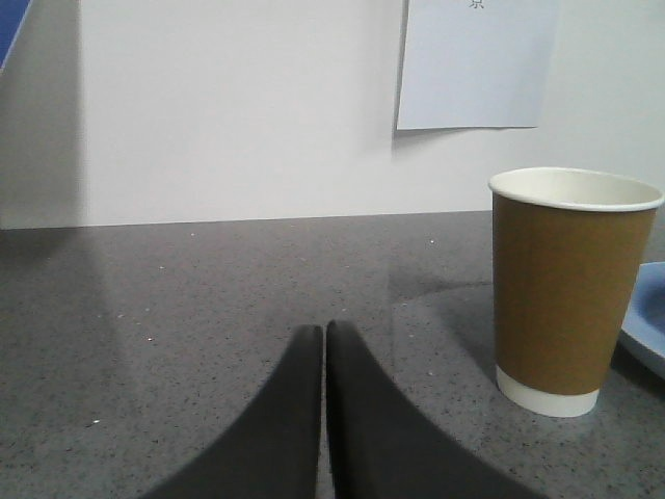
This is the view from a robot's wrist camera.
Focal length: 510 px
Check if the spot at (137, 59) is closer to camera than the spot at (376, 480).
nope

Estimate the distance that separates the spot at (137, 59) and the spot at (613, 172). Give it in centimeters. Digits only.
64.9

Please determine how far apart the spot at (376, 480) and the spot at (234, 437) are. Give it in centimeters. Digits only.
2.2

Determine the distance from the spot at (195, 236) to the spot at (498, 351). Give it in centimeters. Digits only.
39.8

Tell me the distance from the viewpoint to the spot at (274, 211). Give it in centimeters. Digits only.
68.4

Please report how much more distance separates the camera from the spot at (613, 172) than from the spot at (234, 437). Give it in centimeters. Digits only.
64.9

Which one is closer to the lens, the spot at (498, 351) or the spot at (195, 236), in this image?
spot at (498, 351)

